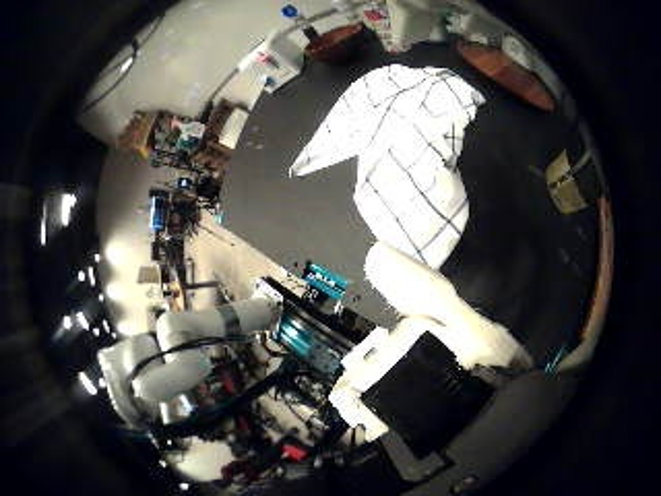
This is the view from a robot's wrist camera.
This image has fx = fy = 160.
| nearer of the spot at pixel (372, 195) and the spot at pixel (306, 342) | the spot at pixel (372, 195) |
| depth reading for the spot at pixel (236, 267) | 80 inches |
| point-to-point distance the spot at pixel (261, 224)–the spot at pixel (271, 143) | 10 inches |
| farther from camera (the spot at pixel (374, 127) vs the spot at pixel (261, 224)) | the spot at pixel (261, 224) |
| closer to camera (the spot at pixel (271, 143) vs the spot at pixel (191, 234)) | the spot at pixel (271, 143) |
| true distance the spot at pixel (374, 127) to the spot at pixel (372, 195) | 5 inches |
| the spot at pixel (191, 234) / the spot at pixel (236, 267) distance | 116 inches |
